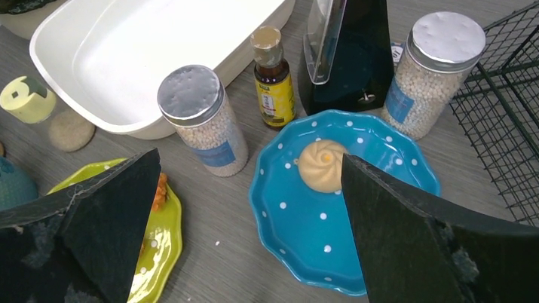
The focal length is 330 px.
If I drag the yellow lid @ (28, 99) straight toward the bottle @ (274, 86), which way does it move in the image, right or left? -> right
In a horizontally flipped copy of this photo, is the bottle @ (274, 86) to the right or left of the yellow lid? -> left
